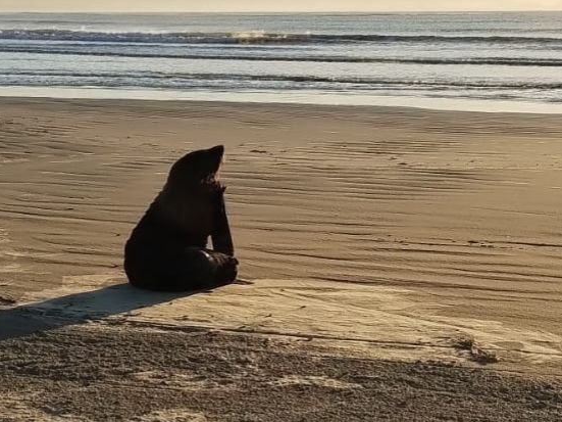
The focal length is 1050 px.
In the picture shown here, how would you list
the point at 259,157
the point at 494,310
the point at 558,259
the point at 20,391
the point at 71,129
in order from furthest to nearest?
the point at 71,129 → the point at 259,157 → the point at 558,259 → the point at 494,310 → the point at 20,391

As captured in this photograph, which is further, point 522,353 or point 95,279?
point 95,279

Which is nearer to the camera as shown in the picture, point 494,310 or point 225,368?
point 225,368

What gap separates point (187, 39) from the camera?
51.9m

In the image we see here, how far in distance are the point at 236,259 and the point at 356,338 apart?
1.47 meters

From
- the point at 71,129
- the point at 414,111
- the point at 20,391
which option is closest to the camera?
the point at 20,391

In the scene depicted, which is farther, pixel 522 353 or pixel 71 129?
pixel 71 129

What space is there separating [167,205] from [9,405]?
7.46 feet

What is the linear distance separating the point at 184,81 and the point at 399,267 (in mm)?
19858

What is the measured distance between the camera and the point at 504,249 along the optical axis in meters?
7.68

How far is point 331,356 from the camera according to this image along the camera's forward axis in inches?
210

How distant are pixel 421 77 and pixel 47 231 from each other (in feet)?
66.9

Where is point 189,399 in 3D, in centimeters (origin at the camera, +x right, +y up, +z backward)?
(-41, -84, -471)

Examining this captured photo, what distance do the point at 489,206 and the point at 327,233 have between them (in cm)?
176

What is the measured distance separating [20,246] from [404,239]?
9.49 feet

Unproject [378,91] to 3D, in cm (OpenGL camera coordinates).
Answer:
(220, 268, -2372)

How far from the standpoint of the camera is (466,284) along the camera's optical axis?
6.75 metres

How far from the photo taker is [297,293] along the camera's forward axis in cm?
655

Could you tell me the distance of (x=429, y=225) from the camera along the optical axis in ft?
27.9

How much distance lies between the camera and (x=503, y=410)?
461 centimetres

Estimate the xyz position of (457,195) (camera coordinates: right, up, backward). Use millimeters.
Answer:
(1636, 142, -9795)

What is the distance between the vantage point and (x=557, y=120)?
55.1ft

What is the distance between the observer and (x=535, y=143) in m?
13.8
